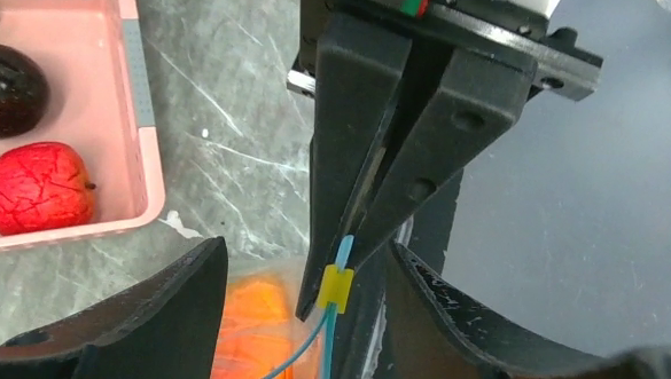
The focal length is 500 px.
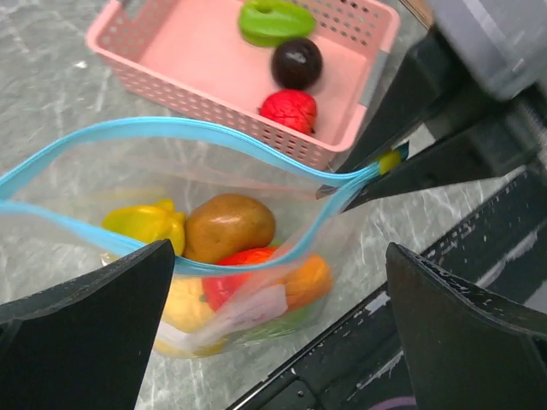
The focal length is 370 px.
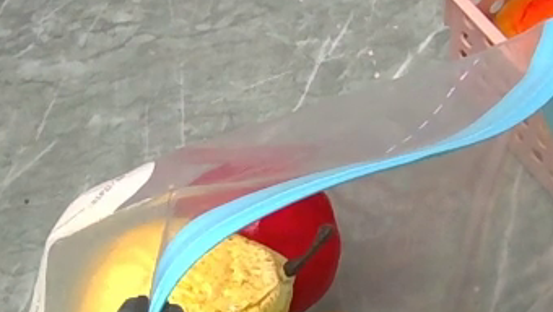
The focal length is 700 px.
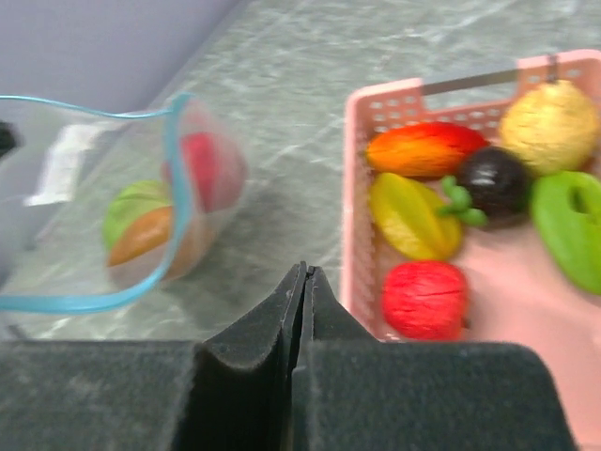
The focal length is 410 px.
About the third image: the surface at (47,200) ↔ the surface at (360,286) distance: 19.3 cm
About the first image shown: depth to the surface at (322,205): 16.1 cm
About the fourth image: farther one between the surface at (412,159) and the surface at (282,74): the surface at (282,74)
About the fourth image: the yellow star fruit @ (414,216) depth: 32.8 cm
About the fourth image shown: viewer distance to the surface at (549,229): 29.9 cm
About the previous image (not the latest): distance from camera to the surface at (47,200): 41.6 cm
